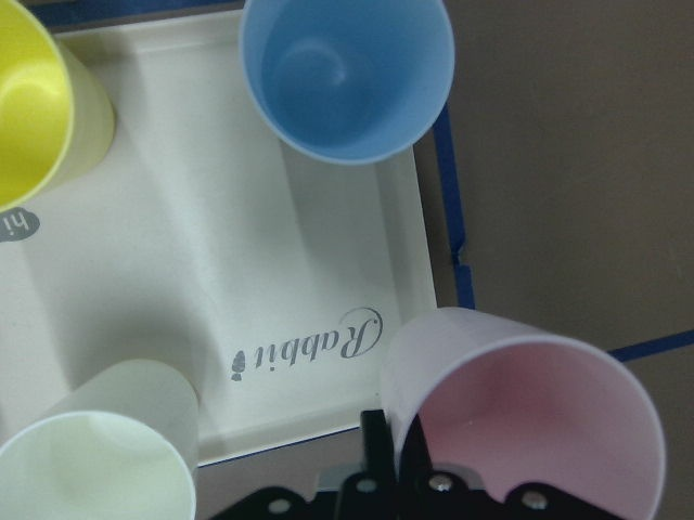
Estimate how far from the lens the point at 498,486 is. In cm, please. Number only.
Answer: 18
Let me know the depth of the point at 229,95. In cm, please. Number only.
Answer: 25
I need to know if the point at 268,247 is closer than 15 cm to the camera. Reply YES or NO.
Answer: NO.
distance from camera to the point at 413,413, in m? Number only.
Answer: 0.14
